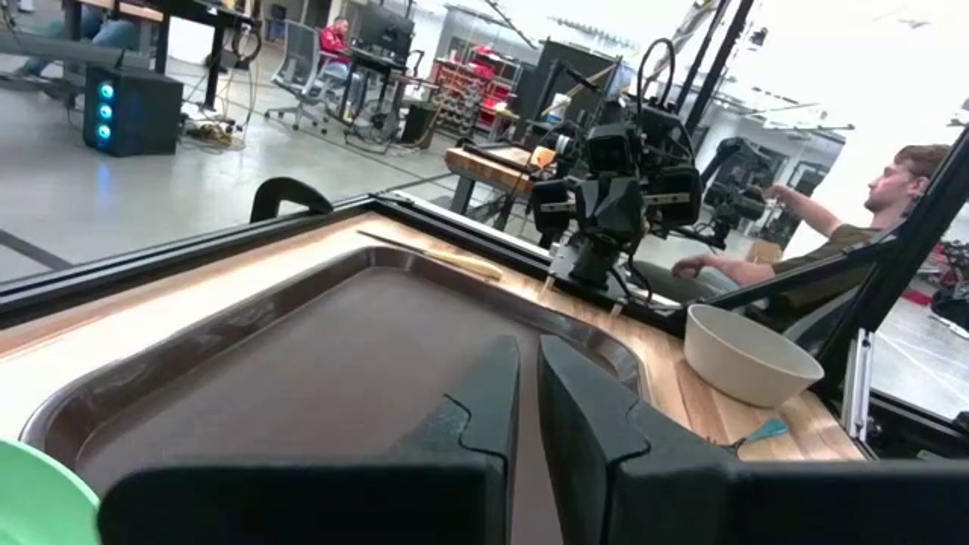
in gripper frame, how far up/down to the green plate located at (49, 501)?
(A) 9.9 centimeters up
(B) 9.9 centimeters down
(B) 9.9 centimeters down
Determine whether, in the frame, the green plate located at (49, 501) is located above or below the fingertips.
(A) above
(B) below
(B) below
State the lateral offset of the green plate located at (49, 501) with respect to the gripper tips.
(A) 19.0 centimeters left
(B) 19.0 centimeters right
(A) 19.0 centimeters left
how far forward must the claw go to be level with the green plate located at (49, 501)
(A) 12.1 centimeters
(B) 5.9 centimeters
(B) 5.9 centimeters
